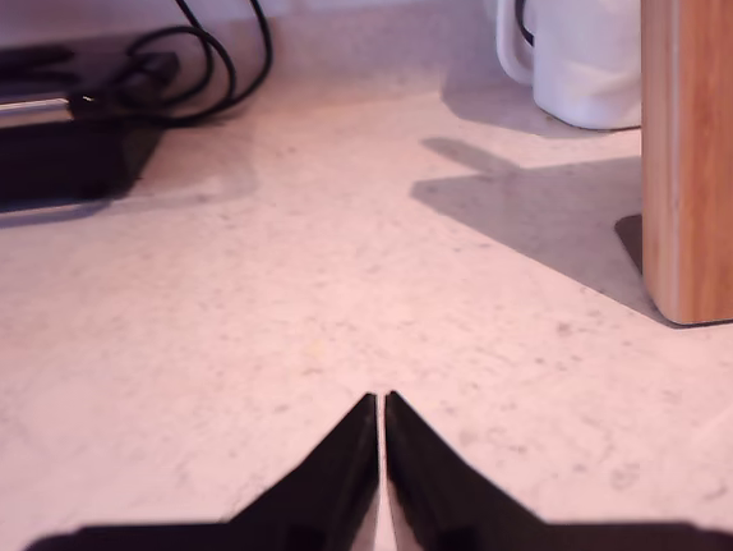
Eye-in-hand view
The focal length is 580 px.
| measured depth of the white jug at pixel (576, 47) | 0.50 m |
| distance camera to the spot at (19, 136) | 0.44 m |
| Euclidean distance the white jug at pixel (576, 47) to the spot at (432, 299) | 0.30 m |
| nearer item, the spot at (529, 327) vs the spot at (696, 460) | The spot at (696, 460) |
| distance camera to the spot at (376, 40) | 0.67 m |
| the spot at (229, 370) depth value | 0.28 m |
